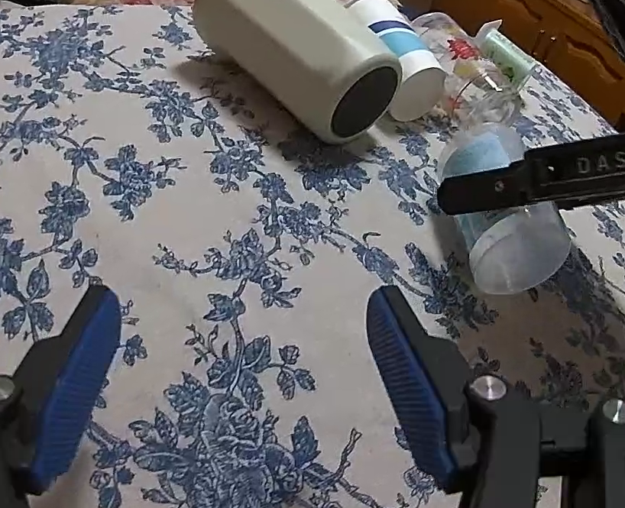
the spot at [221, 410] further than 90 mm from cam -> yes
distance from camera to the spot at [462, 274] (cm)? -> 24.5 cm
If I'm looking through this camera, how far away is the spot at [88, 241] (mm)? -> 193 mm
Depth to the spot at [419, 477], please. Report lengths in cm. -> 16.6 cm
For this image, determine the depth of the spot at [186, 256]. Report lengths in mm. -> 205 mm
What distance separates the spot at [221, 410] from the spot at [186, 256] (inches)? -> 2.9 in
